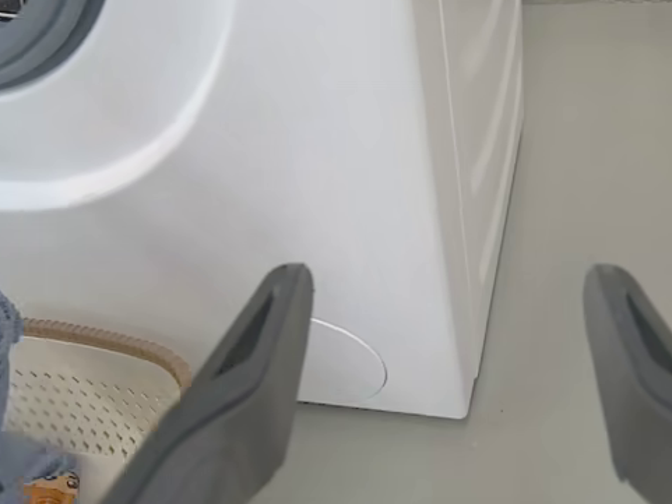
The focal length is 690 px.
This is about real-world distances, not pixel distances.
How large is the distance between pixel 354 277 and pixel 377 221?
5.2 cm

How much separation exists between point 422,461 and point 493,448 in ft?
0.17

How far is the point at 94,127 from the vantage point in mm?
410

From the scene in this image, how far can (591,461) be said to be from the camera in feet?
1.56

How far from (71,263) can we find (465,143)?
0.893ft

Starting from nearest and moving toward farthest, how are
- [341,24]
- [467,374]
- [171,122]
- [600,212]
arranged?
[341,24], [171,122], [467,374], [600,212]

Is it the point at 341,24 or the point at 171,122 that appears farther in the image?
the point at 171,122

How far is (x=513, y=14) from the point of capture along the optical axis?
59.7 centimetres

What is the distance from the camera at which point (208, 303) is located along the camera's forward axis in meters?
0.48

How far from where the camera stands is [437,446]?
51.1 cm

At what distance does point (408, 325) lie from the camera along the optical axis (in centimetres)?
42.8

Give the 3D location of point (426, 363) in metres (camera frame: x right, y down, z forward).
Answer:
(0.059, 0.071, 0.452)

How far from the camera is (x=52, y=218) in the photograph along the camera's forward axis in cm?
45.6

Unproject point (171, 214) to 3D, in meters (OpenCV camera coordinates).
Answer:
(-0.095, -0.023, 0.420)

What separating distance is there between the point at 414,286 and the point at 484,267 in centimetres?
13.1

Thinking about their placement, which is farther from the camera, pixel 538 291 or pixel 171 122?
pixel 538 291

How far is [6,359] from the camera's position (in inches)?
13.63

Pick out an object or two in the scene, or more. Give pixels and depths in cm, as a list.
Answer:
- washing machine (315, 23): 29.4 cm
